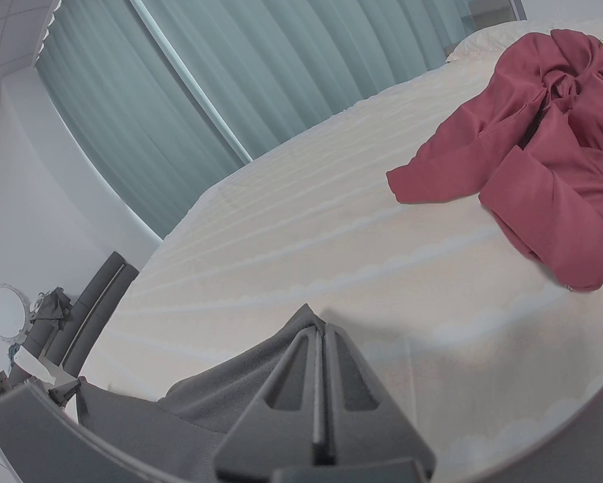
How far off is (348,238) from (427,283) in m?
0.114

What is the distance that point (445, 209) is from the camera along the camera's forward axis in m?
0.192

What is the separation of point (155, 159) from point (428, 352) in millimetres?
2078

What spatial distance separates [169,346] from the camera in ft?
1.013

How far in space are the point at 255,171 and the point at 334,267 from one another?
2.430 feet

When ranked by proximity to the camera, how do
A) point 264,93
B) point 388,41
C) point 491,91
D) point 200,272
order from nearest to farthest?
point 491,91
point 200,272
point 388,41
point 264,93

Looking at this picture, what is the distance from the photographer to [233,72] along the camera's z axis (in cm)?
102.3

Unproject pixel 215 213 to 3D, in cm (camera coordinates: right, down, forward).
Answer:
(-31.5, -9.6, 74.1)

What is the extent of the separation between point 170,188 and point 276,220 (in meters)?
1.810

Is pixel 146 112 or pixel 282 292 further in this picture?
pixel 146 112

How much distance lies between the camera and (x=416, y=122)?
368 millimetres

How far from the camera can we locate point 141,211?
6.483 feet

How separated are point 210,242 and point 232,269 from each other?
0.712 feet

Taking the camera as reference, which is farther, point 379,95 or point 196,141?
point 196,141

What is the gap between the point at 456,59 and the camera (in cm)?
56.2

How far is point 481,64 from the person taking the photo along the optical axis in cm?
38.7

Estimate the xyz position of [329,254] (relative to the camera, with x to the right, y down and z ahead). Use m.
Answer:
(0.034, 0.016, 0.254)

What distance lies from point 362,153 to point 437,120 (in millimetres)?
167

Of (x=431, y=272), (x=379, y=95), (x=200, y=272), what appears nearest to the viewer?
(x=431, y=272)

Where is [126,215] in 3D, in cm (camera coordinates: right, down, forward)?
(-189.0, -22.8, 190.0)

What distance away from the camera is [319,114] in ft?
3.765

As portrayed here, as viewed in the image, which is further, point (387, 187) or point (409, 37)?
point (409, 37)

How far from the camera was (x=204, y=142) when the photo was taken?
1379 mm
